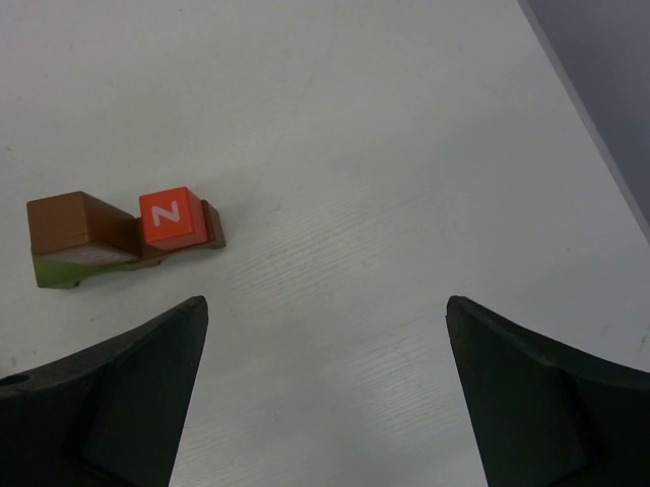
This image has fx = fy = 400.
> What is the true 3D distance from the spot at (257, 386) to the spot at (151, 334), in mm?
183
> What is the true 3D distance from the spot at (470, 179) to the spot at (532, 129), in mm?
64
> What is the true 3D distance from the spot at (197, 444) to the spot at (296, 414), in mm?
69
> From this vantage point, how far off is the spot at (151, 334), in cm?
10.5
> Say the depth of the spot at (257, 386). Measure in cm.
27.3
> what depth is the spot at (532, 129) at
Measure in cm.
30.2
